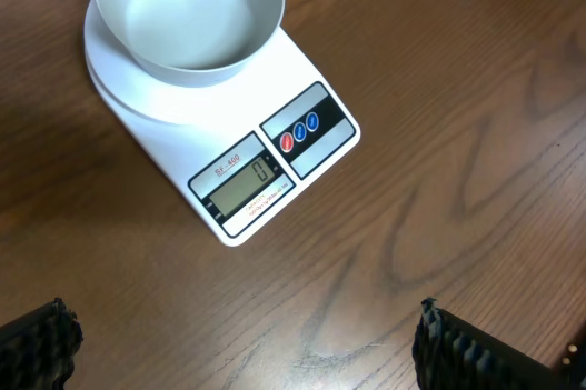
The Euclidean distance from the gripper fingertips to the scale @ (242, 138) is 7.9 inches.
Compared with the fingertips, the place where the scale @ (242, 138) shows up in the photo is higher.
